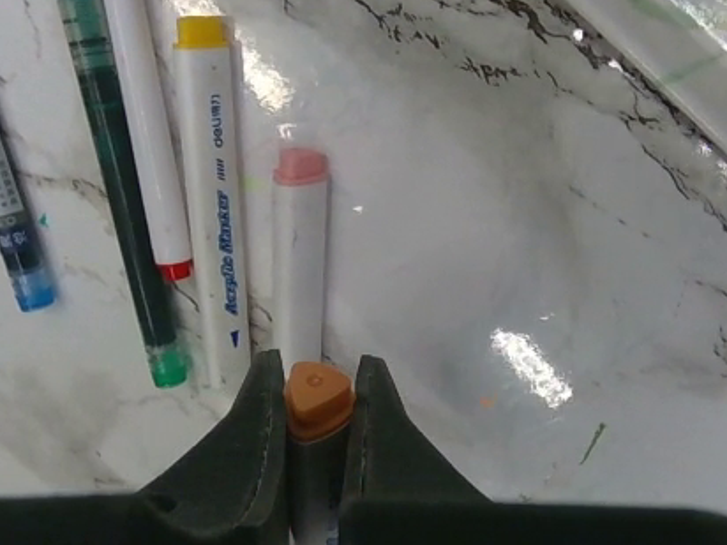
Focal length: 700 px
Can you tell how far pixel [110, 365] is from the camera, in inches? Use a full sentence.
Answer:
From the viewpoint of this photo, pixel [110, 365] is 8.0in away.
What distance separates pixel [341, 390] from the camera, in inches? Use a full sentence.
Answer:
From the viewpoint of this photo, pixel [341, 390] is 4.7in away.
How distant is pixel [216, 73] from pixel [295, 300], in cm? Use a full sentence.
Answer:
Pixel [216, 73] lies at a distance from pixel [295, 300] of about 5.7cm.
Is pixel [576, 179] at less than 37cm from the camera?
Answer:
yes
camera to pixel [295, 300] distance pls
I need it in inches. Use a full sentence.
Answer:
Pixel [295, 300] appears at a camera distance of 6.8in.
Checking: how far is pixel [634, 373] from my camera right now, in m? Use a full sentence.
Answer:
From the lens, pixel [634, 373] is about 0.168m away.
